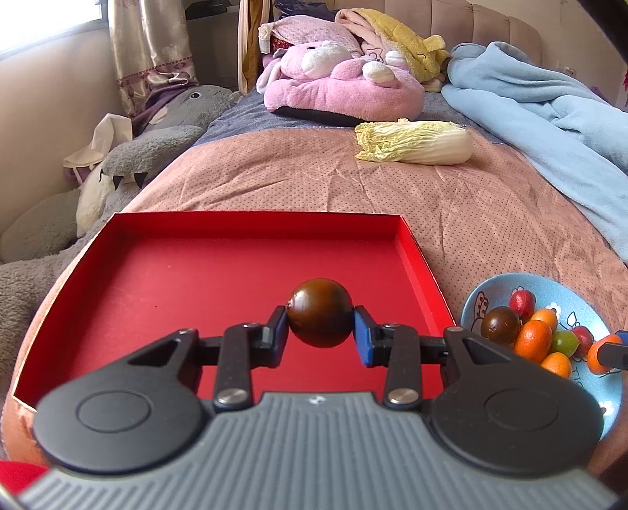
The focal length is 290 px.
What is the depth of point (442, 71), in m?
1.064
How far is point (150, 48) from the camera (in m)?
0.997
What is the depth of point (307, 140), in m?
0.503
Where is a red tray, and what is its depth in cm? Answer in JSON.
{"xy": [153, 275], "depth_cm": 25.7}
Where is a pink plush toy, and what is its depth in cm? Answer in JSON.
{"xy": [314, 75], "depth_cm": 57.4}
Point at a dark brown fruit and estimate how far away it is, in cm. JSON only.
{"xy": [319, 305], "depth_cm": 13.8}
